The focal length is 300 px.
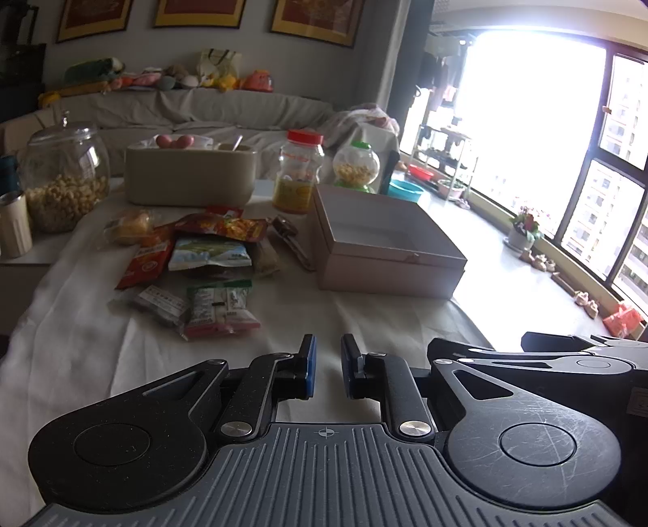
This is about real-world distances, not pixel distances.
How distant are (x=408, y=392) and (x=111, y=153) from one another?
176.3 centimetres

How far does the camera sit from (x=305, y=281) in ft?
1.20

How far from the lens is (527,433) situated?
5.0 cm

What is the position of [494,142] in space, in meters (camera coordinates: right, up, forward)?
(1.811, 1.327, 2.635)

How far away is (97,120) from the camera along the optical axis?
1.51 metres

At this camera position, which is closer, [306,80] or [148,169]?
[148,169]

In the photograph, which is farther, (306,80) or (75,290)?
(306,80)

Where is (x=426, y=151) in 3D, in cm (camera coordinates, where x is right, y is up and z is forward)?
(134.7, 151.3, 358.4)

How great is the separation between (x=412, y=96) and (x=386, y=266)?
2.18 meters

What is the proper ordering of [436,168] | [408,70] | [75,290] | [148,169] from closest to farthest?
[75,290] → [148,169] → [408,70] → [436,168]

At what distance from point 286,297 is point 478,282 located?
5.376 feet

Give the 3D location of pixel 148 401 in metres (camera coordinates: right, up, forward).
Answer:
(-0.045, -0.035, 0.063)

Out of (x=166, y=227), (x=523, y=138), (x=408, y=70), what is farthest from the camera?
(x=523, y=138)

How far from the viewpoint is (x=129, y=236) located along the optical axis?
325mm

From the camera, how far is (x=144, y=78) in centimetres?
154.3

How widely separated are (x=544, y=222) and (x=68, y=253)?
10.197 feet

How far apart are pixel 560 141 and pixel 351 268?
9.439 ft

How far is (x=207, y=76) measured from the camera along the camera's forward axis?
170.0 cm

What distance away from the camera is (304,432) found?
2.33 inches

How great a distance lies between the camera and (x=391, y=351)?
11.55 inches

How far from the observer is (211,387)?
0.08 meters

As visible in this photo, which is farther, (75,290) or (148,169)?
(148,169)

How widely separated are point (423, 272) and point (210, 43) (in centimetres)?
232.1
